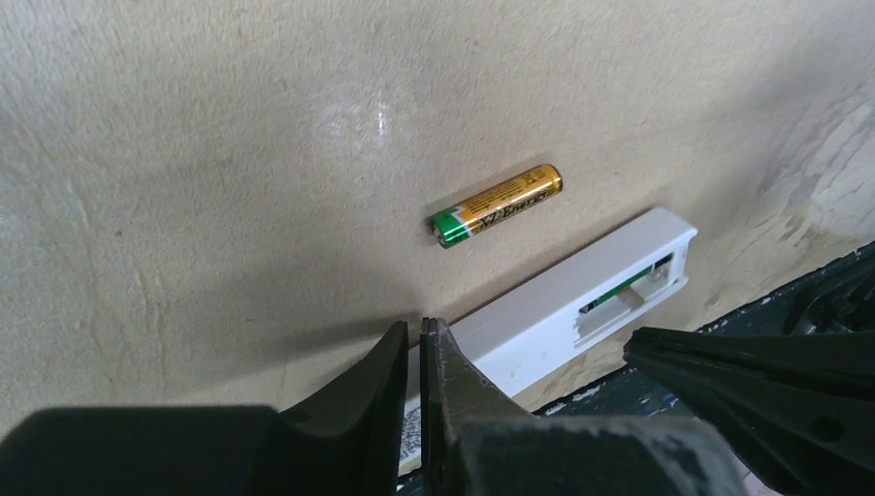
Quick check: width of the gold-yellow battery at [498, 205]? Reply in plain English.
Around 0.010 metres, I'd say.
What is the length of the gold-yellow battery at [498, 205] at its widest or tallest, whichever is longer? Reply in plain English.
Best guess, 0.043 metres.
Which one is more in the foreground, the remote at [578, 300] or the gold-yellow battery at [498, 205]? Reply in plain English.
Pretty sure it's the gold-yellow battery.
